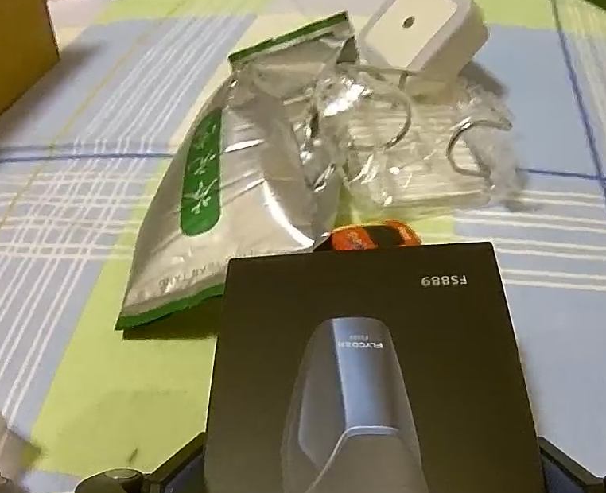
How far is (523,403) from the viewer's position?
0.12m

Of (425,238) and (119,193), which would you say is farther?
(119,193)

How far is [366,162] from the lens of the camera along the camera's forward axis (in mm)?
257

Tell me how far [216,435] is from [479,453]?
0.06 m

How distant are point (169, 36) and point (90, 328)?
261mm

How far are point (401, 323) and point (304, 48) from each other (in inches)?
7.75

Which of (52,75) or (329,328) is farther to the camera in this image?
(52,75)

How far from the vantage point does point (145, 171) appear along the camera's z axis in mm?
294

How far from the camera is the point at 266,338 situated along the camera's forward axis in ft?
0.45

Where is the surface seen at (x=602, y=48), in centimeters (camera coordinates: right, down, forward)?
(20.4, -14.4, 36.2)

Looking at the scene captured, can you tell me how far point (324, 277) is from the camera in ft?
0.48

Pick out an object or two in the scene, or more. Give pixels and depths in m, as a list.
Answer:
- black shaver box (374, 404): 0.119 m

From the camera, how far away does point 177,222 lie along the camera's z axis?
227mm

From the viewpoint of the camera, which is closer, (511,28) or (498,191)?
(498,191)

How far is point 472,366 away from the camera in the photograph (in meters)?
0.12

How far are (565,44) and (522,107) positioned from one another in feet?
0.34

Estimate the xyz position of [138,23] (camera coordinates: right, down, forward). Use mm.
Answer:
(-131, -175, 432)

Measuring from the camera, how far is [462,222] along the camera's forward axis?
0.25 meters
